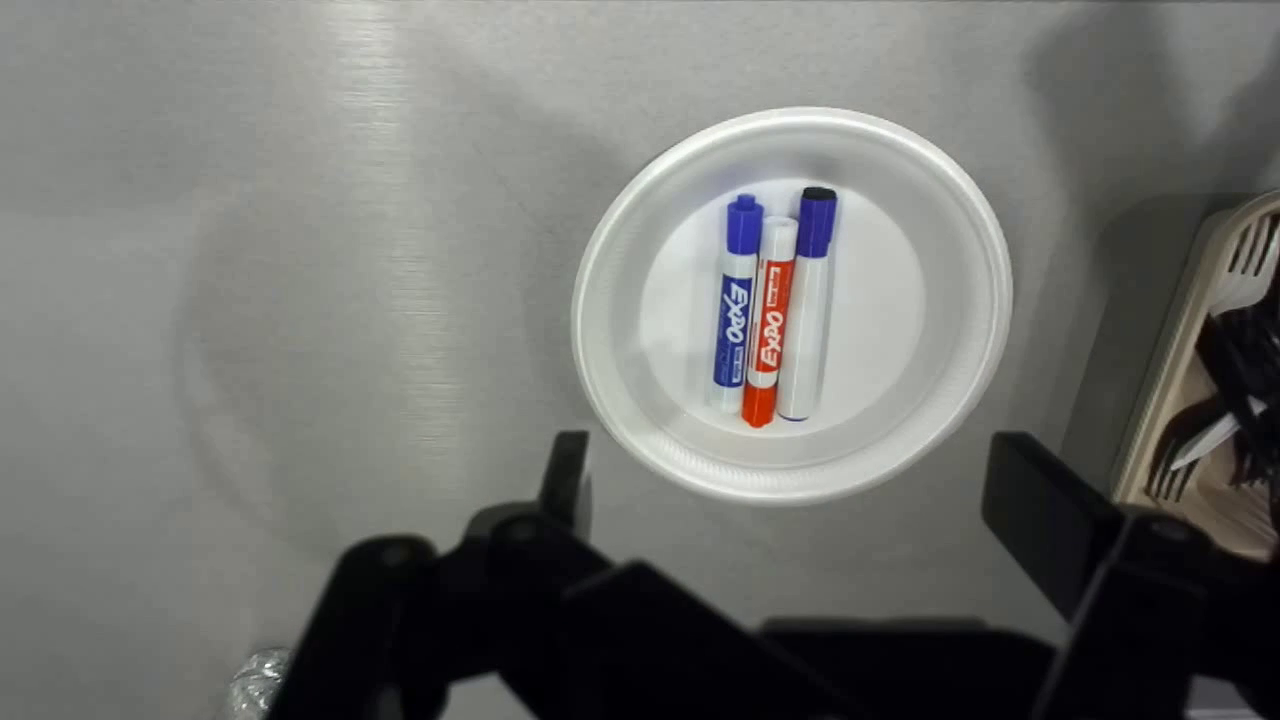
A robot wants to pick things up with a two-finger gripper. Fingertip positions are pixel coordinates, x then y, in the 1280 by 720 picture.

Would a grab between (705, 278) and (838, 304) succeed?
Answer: Yes

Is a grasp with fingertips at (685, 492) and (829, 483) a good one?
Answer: No

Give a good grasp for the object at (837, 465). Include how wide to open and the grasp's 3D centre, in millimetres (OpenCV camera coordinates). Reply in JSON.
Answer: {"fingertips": [[690, 350], [847, 296]], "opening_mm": 90, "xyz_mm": [68, -21, 403]}

